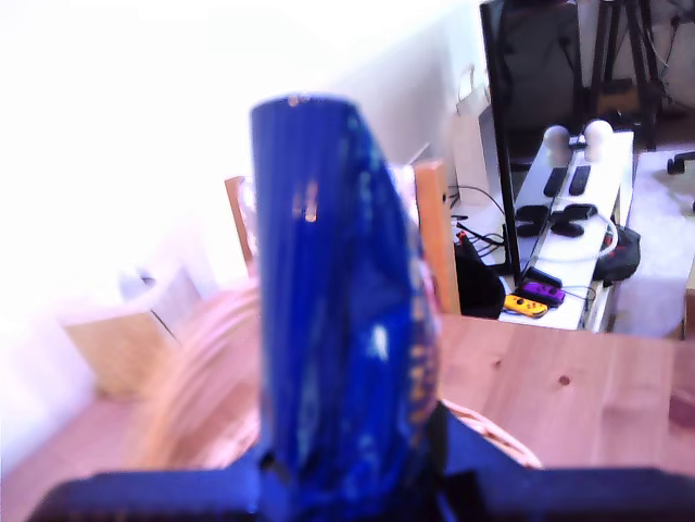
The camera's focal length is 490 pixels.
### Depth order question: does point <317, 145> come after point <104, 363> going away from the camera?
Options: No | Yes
No

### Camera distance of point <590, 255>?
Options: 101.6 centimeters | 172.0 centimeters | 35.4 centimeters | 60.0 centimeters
101.6 centimeters

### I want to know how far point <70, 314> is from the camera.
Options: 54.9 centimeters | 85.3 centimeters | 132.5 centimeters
54.9 centimeters

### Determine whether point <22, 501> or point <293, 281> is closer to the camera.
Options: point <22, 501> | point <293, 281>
point <293, 281>

